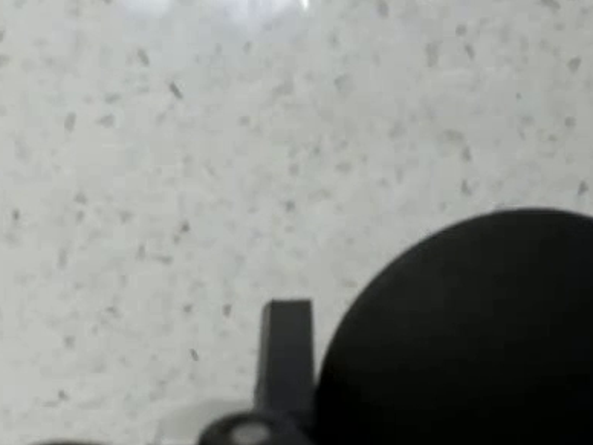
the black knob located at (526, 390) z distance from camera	14.6 cm
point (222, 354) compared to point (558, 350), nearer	point (558, 350)
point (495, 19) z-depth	20.7 cm
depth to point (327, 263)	21.4 cm
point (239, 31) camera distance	20.6 cm
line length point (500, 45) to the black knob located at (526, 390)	8.3 cm
